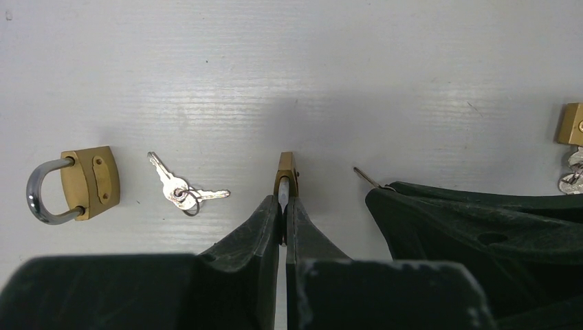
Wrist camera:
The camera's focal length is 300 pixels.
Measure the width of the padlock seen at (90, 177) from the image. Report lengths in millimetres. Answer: 36 mm
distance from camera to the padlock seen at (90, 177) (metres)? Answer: 0.156 m
